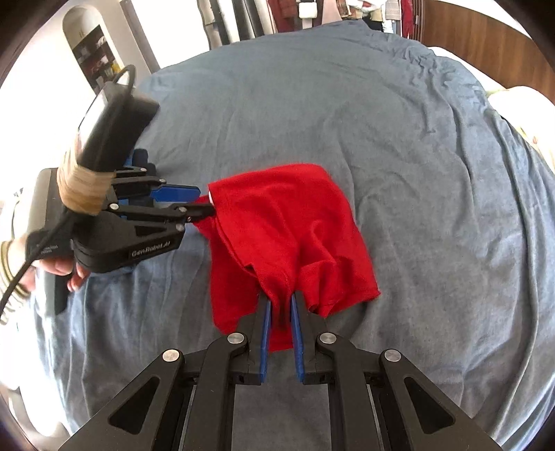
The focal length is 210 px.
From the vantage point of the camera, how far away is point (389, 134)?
11.32 inches

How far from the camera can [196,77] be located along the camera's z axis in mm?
582

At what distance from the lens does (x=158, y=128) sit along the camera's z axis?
42.0cm

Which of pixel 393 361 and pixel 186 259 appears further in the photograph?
pixel 186 259

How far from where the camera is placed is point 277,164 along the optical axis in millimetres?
281

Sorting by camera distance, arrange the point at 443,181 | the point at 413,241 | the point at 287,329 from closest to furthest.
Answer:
the point at 287,329, the point at 413,241, the point at 443,181

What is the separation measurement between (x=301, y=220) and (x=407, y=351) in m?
0.153

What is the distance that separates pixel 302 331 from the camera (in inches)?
3.33

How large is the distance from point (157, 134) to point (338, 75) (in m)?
0.468

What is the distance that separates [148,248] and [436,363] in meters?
0.258

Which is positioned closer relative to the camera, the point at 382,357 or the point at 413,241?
the point at 382,357

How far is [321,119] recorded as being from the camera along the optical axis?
1.057ft

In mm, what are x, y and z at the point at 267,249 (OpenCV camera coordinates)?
(-10, 8, 158)

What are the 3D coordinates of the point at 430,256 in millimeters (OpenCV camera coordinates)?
(158, 19, 186)

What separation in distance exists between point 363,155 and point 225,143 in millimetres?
221

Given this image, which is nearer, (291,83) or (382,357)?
(382,357)

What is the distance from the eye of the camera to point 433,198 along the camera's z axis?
8.70 inches

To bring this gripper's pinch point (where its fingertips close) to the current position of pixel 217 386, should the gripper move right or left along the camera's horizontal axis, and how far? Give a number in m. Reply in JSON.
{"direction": "left", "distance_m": 0.020}

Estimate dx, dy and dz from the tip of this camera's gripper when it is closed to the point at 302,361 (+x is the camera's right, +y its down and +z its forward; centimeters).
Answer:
(0.7, 0.9, -6.0)

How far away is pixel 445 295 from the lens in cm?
16.1

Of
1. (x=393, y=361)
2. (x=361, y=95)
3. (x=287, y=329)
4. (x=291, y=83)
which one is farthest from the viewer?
(x=291, y=83)

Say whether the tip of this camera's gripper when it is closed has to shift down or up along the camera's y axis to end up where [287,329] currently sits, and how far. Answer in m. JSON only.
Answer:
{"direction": "down", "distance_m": 0.023}

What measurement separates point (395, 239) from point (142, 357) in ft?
1.001

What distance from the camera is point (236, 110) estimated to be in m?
0.377

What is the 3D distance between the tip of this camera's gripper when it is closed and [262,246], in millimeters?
46

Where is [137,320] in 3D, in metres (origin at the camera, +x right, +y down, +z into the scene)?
(-0.169, 0.097, 0.199)
